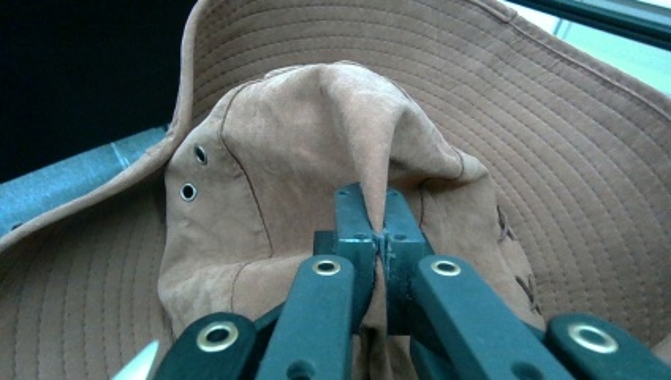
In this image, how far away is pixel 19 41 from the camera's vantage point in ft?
3.67

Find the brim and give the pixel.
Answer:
[554, 111]

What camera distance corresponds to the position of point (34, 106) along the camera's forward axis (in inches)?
50.14

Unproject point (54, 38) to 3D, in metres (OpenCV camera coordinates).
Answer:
(-0.956, -0.515, 1.166)

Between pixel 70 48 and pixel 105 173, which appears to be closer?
pixel 70 48

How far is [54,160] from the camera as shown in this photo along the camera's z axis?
146.7 cm

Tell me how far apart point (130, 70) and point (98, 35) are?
0.561 feet

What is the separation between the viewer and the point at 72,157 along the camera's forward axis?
160.8 centimetres

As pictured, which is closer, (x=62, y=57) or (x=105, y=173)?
(x=62, y=57)

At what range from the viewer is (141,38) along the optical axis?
1327 mm

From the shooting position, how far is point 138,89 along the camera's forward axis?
1.46m

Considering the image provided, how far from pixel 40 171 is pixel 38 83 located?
513 millimetres

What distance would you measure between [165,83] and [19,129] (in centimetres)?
55.3

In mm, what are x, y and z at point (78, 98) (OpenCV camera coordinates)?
(-1013, -358, 1348)

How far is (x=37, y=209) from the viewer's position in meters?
1.41

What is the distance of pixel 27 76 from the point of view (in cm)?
119.6

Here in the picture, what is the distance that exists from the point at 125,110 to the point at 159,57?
282mm
